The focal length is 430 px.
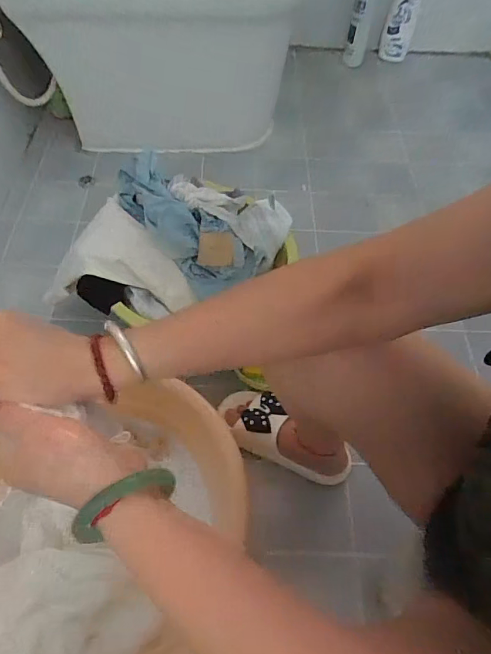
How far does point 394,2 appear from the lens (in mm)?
1550

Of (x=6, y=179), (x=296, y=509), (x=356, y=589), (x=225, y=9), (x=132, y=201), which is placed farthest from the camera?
(x=6, y=179)

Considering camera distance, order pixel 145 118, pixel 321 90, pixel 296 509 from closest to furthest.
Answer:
1. pixel 296 509
2. pixel 145 118
3. pixel 321 90

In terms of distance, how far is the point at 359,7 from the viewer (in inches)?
60.77

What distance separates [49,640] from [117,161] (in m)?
1.198

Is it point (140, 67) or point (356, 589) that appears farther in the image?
point (140, 67)

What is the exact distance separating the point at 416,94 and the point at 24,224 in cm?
143.1

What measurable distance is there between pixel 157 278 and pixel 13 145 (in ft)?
2.221

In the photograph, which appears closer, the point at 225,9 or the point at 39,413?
the point at 39,413

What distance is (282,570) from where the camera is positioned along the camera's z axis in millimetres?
681

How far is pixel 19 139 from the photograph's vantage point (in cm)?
114.7

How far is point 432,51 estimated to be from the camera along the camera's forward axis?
5.622ft

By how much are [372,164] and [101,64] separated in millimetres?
814

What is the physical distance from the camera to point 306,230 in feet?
3.873

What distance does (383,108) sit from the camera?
158.8 centimetres

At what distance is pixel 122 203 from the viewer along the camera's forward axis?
32.81 inches

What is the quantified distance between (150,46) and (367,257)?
1.067 meters

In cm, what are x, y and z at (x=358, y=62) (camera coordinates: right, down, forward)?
(41.8, -98.2, 167.2)

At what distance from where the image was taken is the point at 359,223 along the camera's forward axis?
1231 mm

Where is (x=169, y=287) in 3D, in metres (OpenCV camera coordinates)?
(-0.142, -0.071, 0.806)

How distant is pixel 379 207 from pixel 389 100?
614mm

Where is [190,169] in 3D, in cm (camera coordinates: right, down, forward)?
(-17.3, -48.7, 136.9)

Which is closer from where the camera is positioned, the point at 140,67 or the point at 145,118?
the point at 140,67
